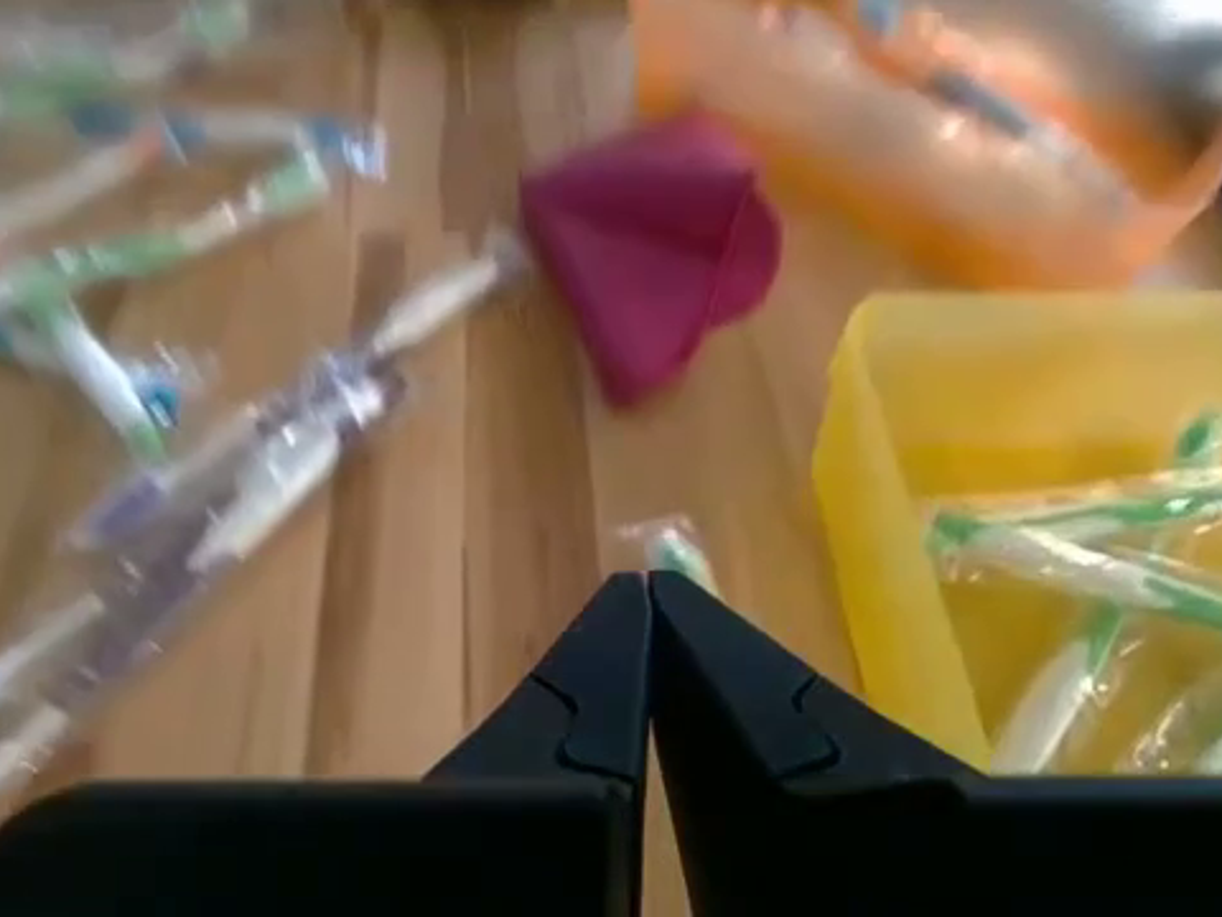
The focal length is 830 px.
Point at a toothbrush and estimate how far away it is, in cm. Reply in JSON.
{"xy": [451, 291], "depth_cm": 31.9}
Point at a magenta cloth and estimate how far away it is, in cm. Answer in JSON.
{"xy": [650, 220], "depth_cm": 33.4}
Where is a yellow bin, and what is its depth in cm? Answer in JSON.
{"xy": [1001, 393], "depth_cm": 28.0}
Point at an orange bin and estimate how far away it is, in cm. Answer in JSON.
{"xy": [1047, 205], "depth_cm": 31.0}
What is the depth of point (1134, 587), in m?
0.246
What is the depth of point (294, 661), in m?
0.242
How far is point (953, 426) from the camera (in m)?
0.289
